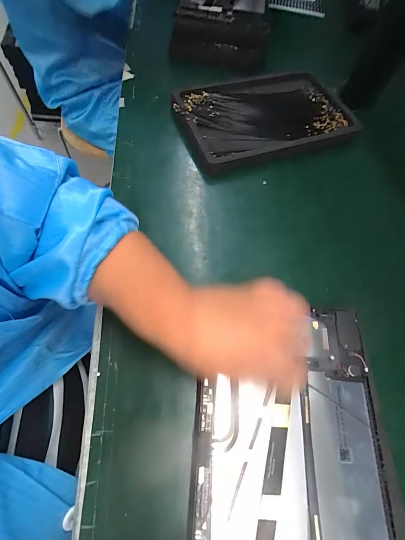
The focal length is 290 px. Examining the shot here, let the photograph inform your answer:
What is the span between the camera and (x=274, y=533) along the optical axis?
0.689 feet

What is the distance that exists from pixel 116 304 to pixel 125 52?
1.971 ft

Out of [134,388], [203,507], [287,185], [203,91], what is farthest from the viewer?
[203,91]

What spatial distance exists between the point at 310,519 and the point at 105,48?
80.9 cm

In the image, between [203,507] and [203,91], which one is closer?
[203,507]

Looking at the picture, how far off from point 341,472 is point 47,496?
23.7cm

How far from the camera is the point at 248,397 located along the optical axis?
246 millimetres

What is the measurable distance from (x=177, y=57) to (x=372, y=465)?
25.62 inches

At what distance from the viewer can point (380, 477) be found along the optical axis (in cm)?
23.1

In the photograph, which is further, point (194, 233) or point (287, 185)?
point (287, 185)

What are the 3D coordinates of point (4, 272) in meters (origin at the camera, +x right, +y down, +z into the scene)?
(-0.145, 0.002, 0.211)

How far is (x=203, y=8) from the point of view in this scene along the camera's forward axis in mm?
482

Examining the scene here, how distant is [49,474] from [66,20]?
0.74 m

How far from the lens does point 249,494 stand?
220mm

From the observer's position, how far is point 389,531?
8.49 inches

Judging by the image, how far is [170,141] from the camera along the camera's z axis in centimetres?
41.7

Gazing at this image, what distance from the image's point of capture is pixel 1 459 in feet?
0.67

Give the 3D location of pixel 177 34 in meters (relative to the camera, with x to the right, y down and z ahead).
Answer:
(-0.045, -0.420, 0.515)

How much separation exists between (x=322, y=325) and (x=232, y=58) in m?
0.49

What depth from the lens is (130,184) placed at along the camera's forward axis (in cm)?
36.8

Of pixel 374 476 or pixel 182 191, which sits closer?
pixel 374 476

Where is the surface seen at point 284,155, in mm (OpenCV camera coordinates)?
(113, -157, 395)

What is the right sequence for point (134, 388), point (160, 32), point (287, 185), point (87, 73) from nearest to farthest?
point (134, 388)
point (287, 185)
point (160, 32)
point (87, 73)
